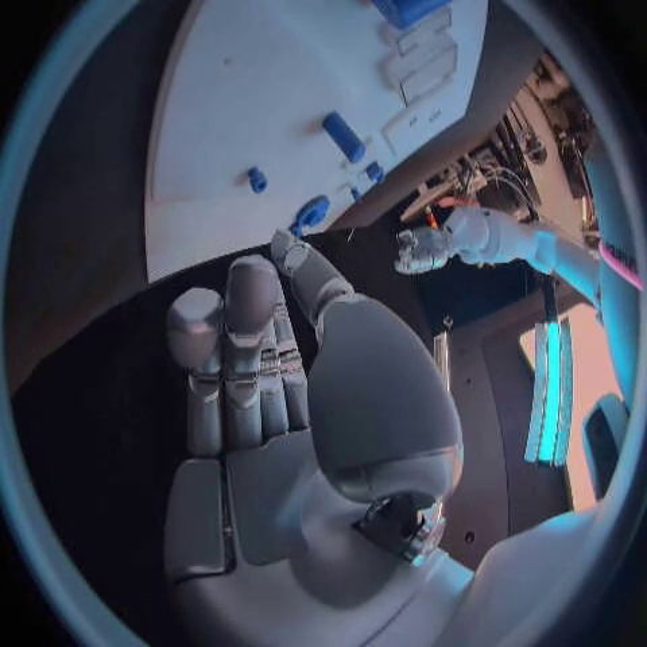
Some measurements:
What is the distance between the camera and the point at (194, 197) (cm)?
Depth: 11.1 cm.
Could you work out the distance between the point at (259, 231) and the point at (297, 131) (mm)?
Approximately 137 mm.
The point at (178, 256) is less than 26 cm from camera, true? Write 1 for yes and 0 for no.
1
